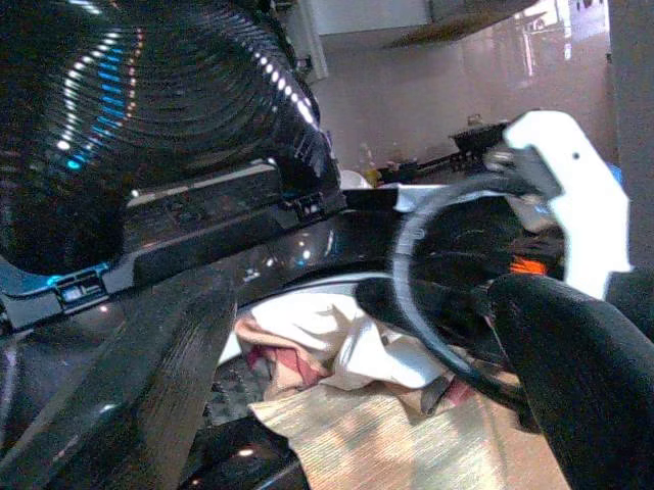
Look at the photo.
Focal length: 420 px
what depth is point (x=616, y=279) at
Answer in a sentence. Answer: The depth of point (x=616, y=279) is 147 mm.
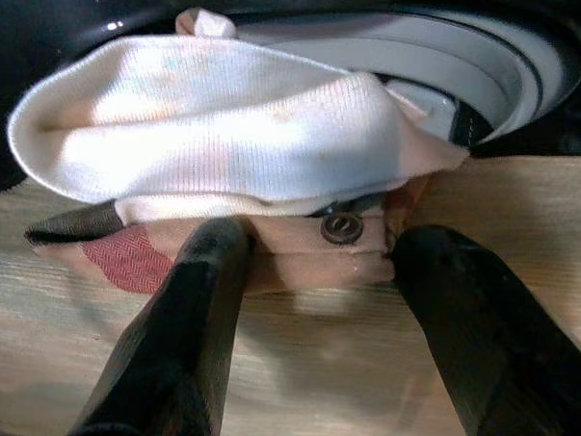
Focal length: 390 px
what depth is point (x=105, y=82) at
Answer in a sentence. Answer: The depth of point (x=105, y=82) is 109 mm.
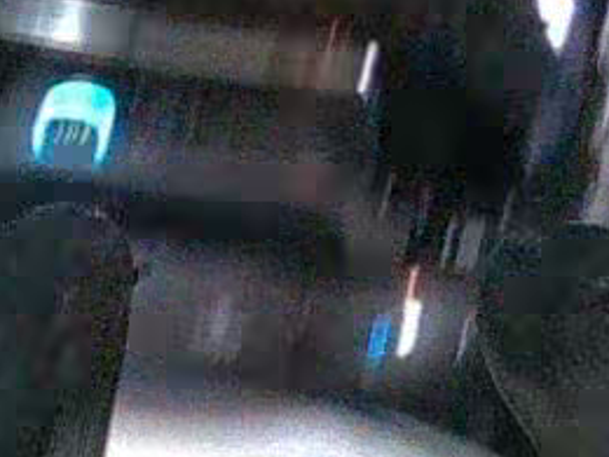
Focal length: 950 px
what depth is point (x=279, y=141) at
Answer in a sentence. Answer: The depth of point (x=279, y=141) is 498 mm.
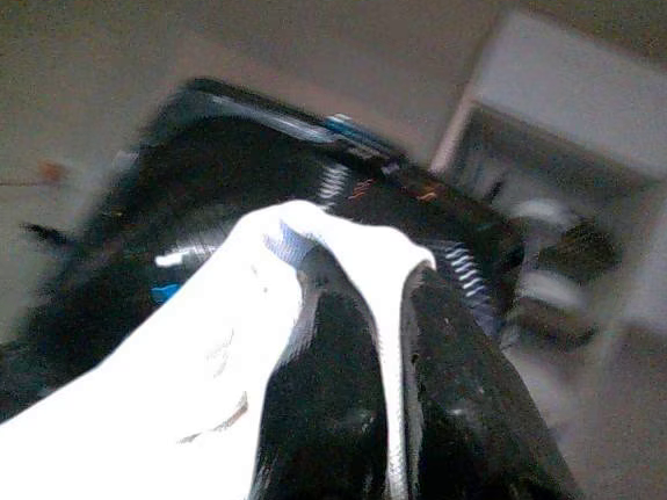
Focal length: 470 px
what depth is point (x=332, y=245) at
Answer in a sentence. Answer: The depth of point (x=332, y=245) is 93 mm.
